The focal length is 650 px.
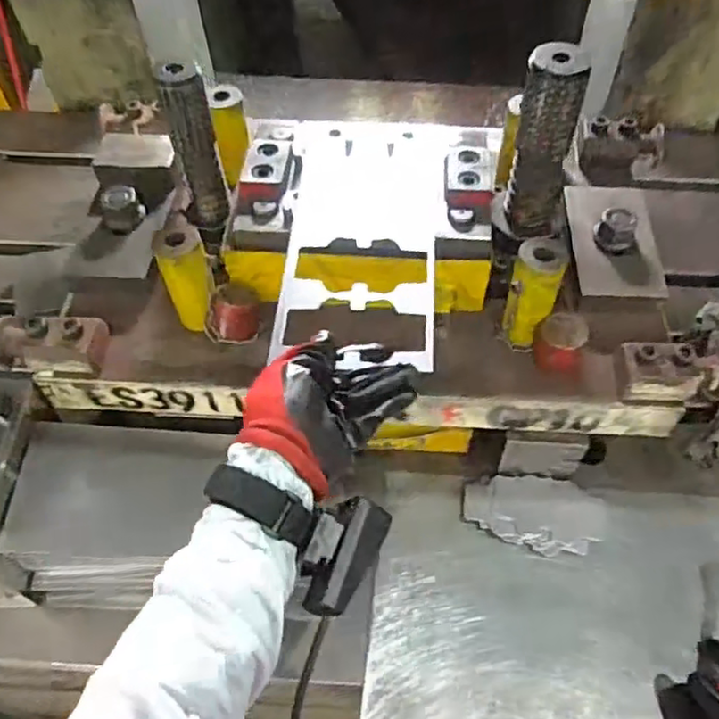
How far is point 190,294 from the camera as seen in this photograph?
0.569 meters

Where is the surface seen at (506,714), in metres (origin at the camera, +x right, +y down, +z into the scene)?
(0.124, 0.300, 0.519)

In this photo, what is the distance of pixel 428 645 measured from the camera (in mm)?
554

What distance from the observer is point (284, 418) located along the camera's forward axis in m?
0.394

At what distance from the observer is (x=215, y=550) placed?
35.4cm

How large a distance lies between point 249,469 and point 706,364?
39.5cm

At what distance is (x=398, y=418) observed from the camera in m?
0.597

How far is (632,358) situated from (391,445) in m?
0.238

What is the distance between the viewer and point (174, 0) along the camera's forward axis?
3.408 ft

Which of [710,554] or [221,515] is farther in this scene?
[710,554]

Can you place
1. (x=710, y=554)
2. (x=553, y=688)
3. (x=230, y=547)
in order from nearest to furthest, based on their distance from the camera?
(x=230, y=547) → (x=553, y=688) → (x=710, y=554)

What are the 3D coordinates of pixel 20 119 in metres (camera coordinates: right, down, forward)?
(-0.555, -0.391, 1.124)

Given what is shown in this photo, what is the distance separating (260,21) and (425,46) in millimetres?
531

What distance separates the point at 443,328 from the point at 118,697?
406 millimetres

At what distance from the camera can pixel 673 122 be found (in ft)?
3.284

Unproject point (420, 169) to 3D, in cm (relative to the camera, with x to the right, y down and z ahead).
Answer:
(5.7, -17.0, 60.2)

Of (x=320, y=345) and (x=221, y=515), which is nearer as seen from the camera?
(x=221, y=515)

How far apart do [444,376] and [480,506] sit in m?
0.142

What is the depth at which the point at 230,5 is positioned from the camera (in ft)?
5.943

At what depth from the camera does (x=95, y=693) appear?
1.003 ft

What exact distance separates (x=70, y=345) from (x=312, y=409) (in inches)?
10.76

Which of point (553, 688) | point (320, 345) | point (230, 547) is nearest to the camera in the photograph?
point (230, 547)
